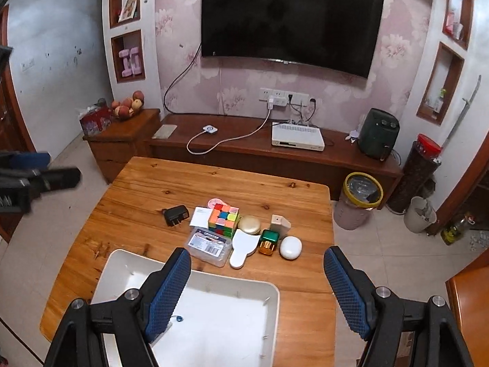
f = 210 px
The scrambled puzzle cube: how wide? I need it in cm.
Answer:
I'd put it at 5.8 centimetres.
